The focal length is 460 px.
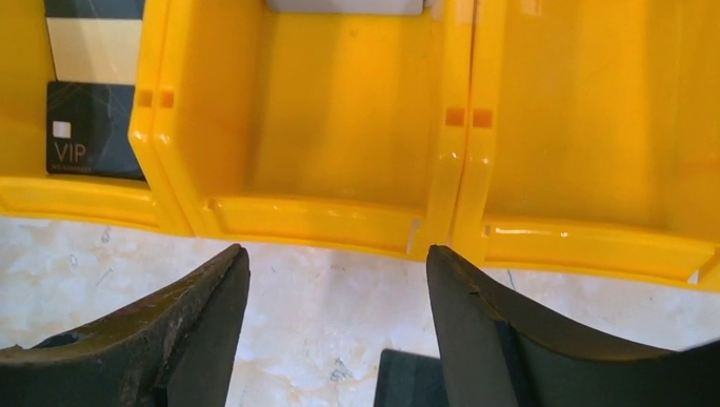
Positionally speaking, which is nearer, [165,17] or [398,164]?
[165,17]

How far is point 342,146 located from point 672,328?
0.187m

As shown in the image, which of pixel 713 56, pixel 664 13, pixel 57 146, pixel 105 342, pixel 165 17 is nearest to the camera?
pixel 105 342

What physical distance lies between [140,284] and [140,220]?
0.176ft

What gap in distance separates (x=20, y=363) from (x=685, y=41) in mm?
285

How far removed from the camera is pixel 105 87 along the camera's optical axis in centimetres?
24.8

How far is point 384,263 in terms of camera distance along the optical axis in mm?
241

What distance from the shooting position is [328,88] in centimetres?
24.9

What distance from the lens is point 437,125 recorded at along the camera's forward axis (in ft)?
0.559

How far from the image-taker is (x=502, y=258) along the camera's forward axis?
20.1cm

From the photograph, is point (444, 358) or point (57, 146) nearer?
point (444, 358)

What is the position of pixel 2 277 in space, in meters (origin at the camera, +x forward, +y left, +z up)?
(0.266, 0.213, -0.044)

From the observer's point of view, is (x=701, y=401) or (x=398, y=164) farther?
(x=398, y=164)

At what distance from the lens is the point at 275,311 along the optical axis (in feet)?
0.809

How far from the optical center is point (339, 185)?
246 mm

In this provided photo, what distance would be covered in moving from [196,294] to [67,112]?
0.699ft

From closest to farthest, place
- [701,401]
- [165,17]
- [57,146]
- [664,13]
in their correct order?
[701,401] → [165,17] → [664,13] → [57,146]

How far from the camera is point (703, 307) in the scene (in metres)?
0.223

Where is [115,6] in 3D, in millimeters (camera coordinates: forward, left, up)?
(233, 130, 104)

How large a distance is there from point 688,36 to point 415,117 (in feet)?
0.459

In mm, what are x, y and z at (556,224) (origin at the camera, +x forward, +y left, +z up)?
(191, -82, -9)

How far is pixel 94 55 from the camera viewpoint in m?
0.243
